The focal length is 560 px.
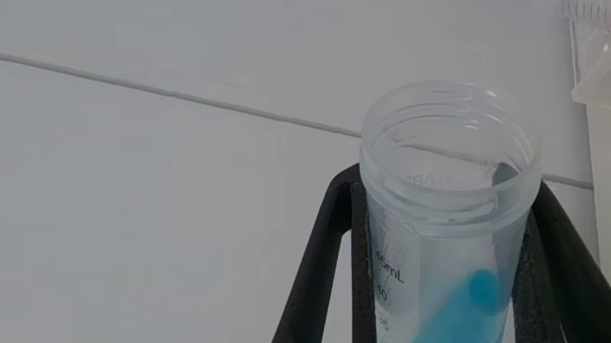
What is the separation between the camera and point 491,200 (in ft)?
0.32

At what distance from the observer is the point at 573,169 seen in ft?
1.44

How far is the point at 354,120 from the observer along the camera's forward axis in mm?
432

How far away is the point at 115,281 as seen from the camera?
35.3 cm

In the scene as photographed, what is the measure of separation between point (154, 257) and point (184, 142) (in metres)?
0.09

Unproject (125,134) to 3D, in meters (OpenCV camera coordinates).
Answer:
(-0.119, -0.024, 0.401)

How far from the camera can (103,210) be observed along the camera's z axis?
0.37m

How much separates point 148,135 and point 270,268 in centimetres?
12.6

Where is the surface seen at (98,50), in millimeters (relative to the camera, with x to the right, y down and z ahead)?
(-144, -85, 428)

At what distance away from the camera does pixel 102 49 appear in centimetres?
42.8

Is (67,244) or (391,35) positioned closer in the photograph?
(67,244)

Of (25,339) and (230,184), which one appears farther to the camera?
(230,184)

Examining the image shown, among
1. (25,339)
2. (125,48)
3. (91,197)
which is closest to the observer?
(25,339)

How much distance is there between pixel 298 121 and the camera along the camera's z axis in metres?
0.42

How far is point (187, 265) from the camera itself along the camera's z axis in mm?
363

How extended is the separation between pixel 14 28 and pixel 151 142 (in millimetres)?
128

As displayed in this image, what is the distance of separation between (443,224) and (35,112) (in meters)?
0.36

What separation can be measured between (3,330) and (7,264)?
39 mm

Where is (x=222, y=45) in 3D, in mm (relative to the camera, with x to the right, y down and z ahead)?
(-61, -95, 445)

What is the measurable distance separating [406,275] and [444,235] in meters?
0.01

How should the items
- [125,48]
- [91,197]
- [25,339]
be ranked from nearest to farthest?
[25,339] → [91,197] → [125,48]

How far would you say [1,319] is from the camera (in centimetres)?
33.6
